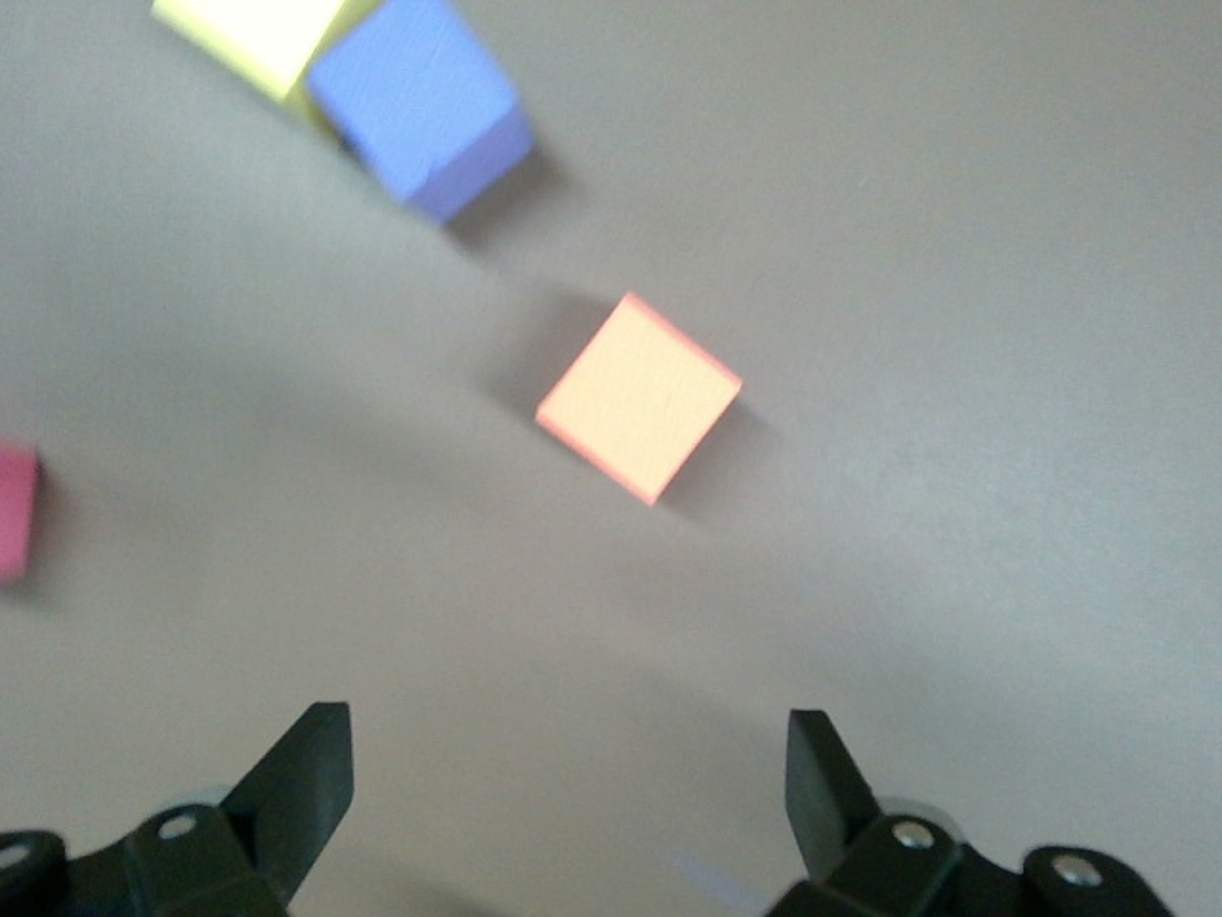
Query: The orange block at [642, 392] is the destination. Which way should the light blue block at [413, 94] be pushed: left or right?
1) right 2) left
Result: 1
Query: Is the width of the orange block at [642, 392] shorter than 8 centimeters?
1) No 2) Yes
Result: 2
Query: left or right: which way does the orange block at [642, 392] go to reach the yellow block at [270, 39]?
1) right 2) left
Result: 2
